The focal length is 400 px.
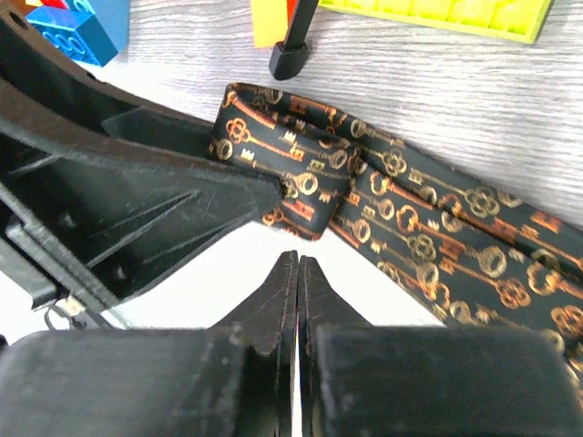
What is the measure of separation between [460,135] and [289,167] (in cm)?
6.9

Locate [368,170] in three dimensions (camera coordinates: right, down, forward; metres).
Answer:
(0.034, -0.021, 0.172)

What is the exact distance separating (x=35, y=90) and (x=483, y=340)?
18.1 cm

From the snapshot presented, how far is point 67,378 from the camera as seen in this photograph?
1.27 inches

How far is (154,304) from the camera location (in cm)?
34.3

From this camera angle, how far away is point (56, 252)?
0.14m

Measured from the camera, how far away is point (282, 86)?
20.9 cm

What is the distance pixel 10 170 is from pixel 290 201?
0.319 feet

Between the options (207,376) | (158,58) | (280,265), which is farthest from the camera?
(158,58)

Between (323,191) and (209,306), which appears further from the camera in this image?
(209,306)

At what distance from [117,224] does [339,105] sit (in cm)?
11.1

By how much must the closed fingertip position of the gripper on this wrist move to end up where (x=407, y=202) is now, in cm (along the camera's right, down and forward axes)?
(4.6, -2.4, 1.3)

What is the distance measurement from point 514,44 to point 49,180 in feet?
0.55

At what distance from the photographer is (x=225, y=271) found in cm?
26.8

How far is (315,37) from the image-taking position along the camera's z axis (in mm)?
190

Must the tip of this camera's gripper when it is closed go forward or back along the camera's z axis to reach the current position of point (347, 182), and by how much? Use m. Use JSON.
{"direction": "forward", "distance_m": 0.022}

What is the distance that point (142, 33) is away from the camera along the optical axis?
11.53 inches

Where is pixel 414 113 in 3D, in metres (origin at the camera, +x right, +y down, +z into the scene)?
(0.052, -0.044, 0.162)

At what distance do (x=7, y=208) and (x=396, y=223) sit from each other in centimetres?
14.4

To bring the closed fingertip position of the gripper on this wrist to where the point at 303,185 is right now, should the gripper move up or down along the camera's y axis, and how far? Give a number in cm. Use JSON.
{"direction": "up", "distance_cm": 3.1}

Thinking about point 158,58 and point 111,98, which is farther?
point 158,58

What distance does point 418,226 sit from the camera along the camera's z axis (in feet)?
0.53

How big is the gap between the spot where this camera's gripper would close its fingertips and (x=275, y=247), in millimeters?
83

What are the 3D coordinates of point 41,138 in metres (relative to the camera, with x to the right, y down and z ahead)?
(-0.072, -0.023, 0.116)

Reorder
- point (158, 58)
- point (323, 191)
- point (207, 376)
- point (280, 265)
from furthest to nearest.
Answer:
point (158, 58) > point (323, 191) > point (280, 265) > point (207, 376)

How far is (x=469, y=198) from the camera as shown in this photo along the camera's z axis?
0.15 m
